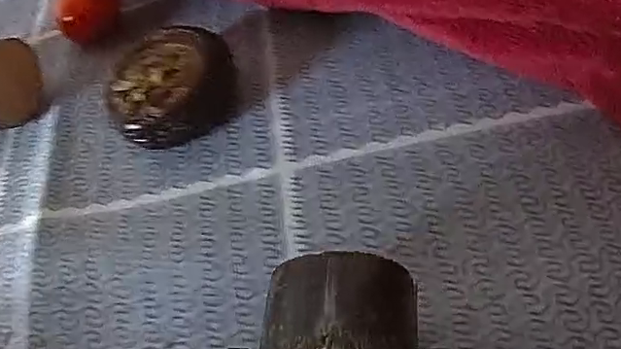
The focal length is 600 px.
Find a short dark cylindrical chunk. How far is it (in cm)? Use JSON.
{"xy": [340, 331], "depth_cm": 11.1}
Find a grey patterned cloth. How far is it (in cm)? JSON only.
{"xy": [544, 228], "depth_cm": 15.3}
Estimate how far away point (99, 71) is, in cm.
21.6
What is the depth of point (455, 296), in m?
0.147
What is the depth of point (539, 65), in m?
0.169
